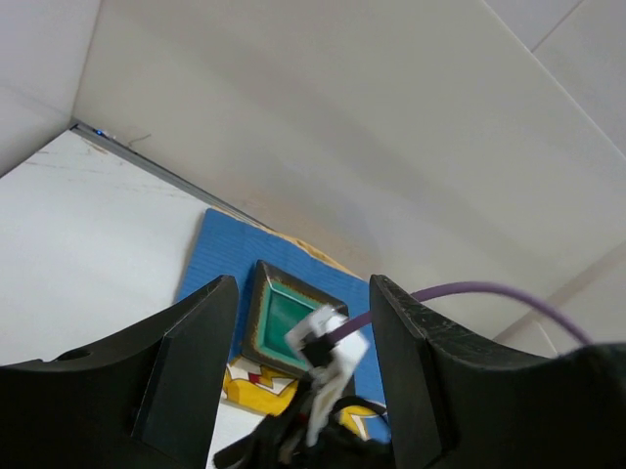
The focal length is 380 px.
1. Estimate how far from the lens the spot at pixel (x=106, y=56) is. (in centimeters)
62.0 cm
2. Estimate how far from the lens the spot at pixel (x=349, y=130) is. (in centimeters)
70.8 cm
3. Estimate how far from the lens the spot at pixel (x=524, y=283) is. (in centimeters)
96.2 cm
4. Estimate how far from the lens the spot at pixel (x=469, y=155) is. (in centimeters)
74.4 cm
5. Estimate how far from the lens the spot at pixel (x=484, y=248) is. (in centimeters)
88.8 cm
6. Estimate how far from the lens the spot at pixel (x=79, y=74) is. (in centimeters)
62.7 cm
